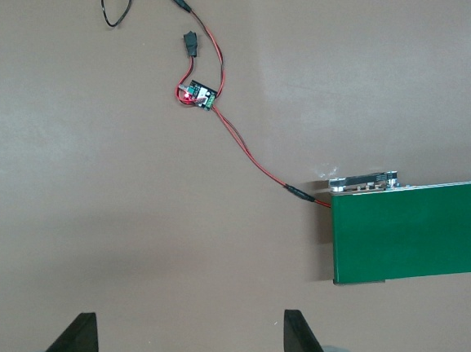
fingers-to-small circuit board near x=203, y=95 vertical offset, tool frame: up by 205 millimetres
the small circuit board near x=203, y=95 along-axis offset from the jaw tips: 393 millimetres
